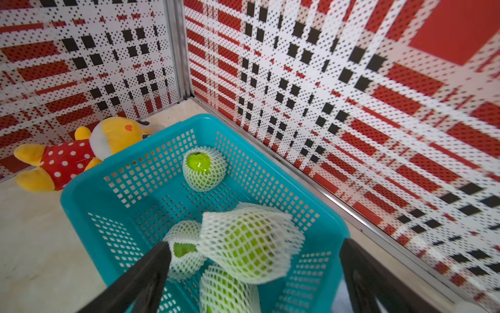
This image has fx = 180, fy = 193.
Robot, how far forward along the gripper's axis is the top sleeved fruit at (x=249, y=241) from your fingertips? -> Something like 81mm.
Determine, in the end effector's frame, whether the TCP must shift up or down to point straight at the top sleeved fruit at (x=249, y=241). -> Go down.
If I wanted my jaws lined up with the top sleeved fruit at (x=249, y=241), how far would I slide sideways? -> Something like 5mm to the left.
